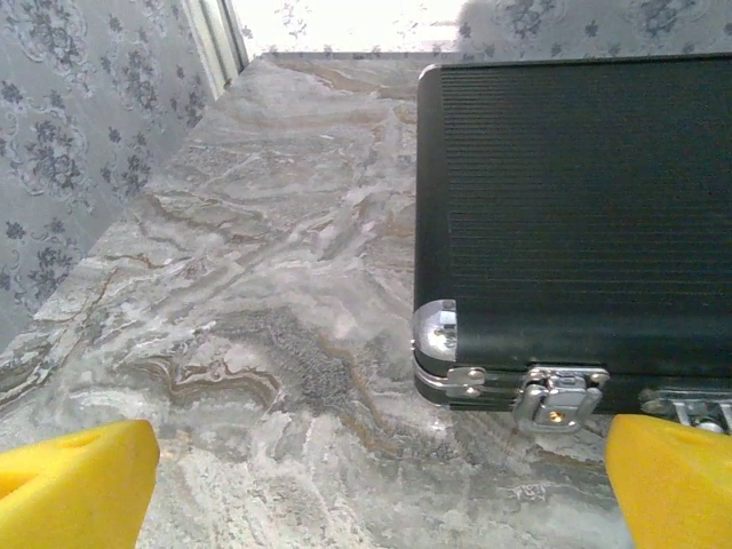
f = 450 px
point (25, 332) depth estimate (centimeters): 24.7
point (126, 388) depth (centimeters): 21.8
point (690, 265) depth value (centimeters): 15.6
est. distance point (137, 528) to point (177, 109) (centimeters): 43.4
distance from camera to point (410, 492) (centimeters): 17.6
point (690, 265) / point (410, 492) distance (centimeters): 13.3
